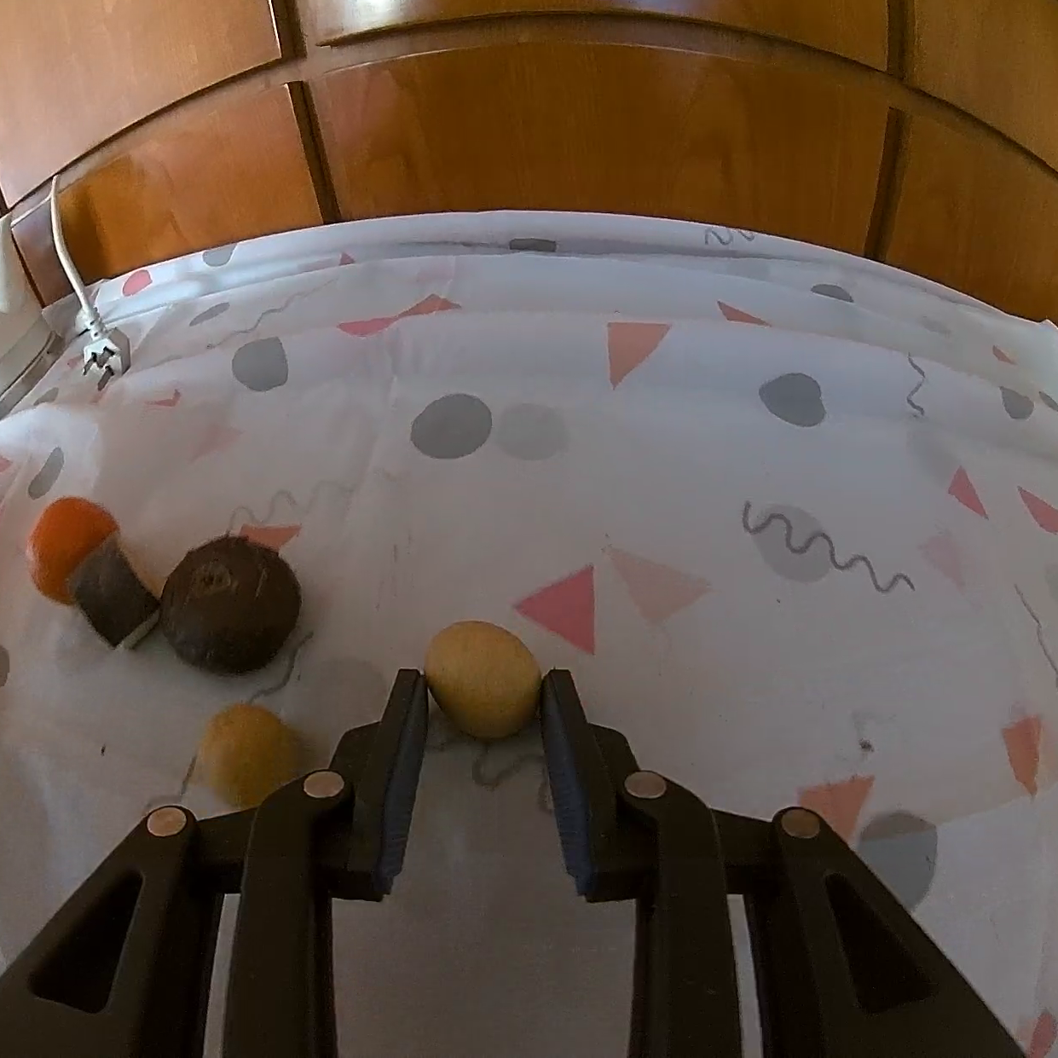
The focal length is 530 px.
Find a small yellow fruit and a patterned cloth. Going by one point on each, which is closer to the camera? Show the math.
Small yellow fruit: pixel (483, 675), depth ~ 11.0 cm
Patterned cloth: pixel (665, 479), depth ~ 16.7 cm
Compare the depths: 11.0 < 16.7
Closer to the camera: small yellow fruit
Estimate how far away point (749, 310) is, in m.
0.228
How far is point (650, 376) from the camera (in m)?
0.187
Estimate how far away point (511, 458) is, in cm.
17.9
